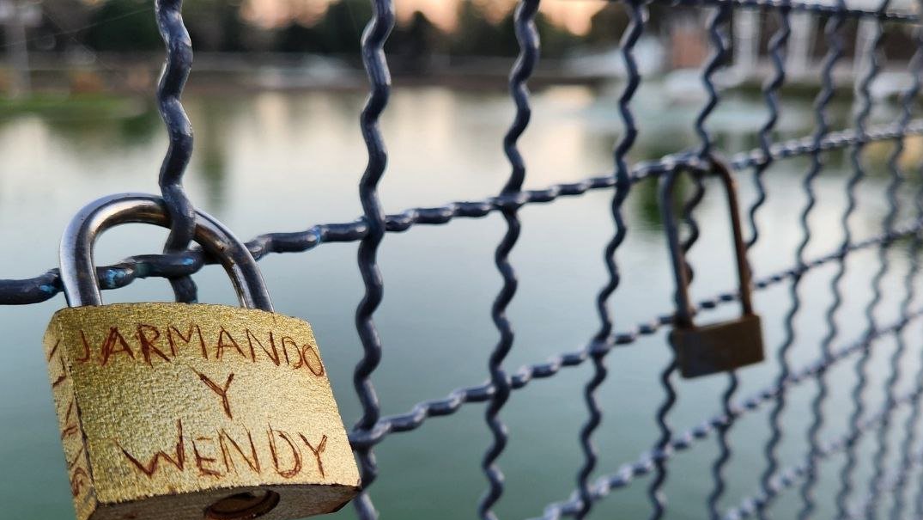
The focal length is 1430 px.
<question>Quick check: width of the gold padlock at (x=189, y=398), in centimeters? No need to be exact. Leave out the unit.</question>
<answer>5</answer>
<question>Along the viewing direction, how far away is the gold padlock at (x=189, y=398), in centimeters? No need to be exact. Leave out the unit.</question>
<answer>23</answer>
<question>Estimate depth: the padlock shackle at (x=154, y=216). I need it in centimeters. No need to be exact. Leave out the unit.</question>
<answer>25</answer>
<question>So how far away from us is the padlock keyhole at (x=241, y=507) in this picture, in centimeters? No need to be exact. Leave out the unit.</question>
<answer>24</answer>
